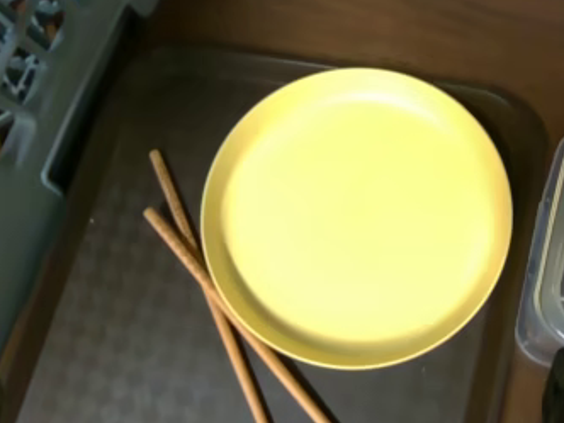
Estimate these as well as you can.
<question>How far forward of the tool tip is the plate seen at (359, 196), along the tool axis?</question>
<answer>About 24.7 cm.</answer>
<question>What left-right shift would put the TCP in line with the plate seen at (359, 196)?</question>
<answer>Close to 5.8 cm to the right.</answer>
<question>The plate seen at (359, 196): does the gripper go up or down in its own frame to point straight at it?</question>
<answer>It's down.</answer>
